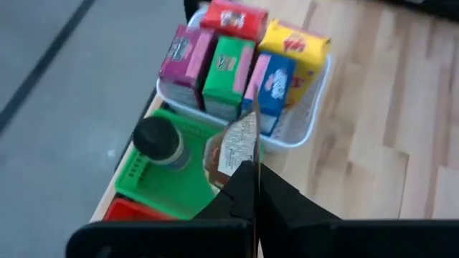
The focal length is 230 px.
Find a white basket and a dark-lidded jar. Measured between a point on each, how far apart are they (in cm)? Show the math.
White basket: pixel (290, 135), depth: about 30.3 cm
Dark-lidded jar: pixel (156, 136), depth: about 23.9 cm
Gap in the image plane: about 15.5 cm
Depth gap = 30.3 - 23.9 = 6.4 cm
Total distance = sqrt(gap in the image plane^2 + depth gap^2) = sqrt(15.5^2 + 6.4^2) = 16.8 cm
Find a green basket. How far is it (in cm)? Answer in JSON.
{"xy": [174, 190], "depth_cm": 32.9}
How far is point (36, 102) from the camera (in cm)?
124.2
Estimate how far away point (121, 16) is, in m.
1.417
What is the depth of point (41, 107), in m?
1.233
